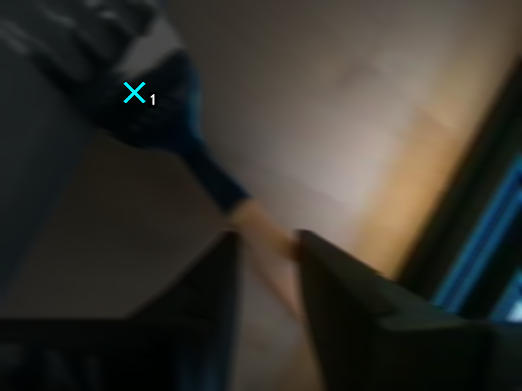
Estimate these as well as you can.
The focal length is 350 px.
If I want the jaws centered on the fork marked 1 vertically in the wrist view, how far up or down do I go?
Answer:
Up: 5.0 cm
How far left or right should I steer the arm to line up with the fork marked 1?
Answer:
Left: 3.4 cm
